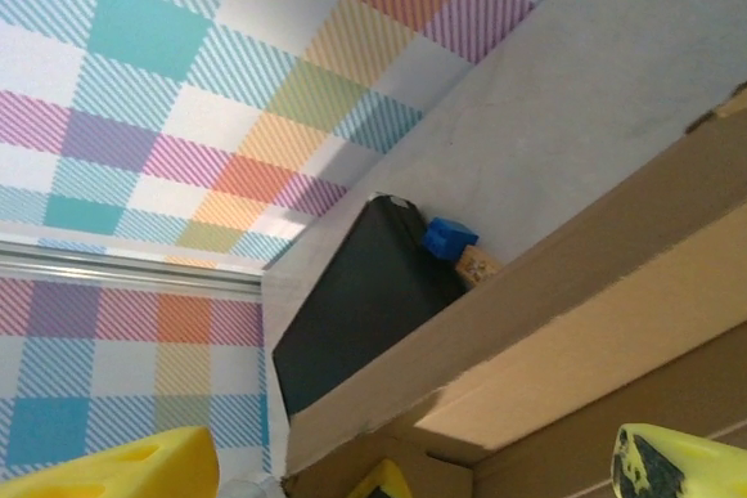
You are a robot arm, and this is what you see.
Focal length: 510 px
Scanning sideways across the image, starting from which edge, left or right, would the box seen at (666, 310) turn up sooner? Answer: right
Which vertical edge of the picture, right or left, is furthest from the box seen at (666, 310)? Answer: left
